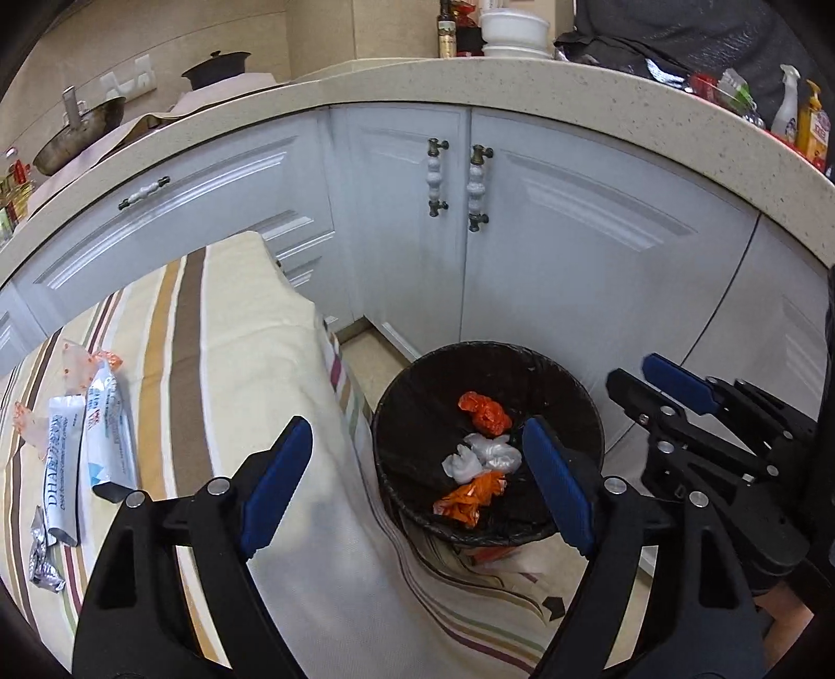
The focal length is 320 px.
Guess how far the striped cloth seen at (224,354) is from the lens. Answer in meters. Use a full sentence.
Looking through the camera, the striped cloth seen at (224,354) is about 0.198 m away.
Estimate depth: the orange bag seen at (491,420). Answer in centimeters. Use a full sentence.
Seen from the camera, the orange bag seen at (491,420) lies at a depth of 43.7 cm.
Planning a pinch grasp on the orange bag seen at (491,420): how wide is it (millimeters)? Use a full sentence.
The orange bag seen at (491,420) is approximately 46 mm in width.
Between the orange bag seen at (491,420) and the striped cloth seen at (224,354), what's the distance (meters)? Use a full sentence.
The orange bag seen at (491,420) and the striped cloth seen at (224,354) are 0.354 m apart.
